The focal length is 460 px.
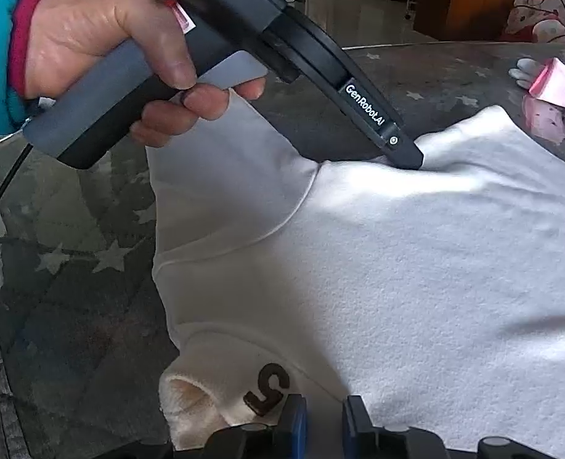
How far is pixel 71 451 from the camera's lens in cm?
14.8

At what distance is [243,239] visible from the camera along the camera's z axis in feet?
0.757

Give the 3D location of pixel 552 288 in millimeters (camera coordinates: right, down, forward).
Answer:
(144, 28, 214)

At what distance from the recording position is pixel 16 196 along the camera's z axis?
282 millimetres

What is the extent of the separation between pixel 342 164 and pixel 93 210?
15.3 cm

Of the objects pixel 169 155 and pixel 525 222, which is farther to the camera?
pixel 169 155

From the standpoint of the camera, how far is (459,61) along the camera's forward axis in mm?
537

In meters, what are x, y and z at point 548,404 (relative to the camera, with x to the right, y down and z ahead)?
(0.113, 0.071, 0.159)

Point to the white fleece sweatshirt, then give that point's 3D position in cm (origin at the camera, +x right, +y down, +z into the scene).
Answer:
[476, 273], at (10.0, 2.1, 22.1)

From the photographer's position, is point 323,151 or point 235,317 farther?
point 323,151

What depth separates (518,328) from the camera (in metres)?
0.193

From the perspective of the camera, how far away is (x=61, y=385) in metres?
0.171

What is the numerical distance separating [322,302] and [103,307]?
0.342 ft

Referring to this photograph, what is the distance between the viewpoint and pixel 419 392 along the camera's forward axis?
167mm

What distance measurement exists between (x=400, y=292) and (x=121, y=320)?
131 mm

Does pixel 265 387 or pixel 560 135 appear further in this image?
pixel 560 135

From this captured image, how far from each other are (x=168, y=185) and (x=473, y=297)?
18.1 cm

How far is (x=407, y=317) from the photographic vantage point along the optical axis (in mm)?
198
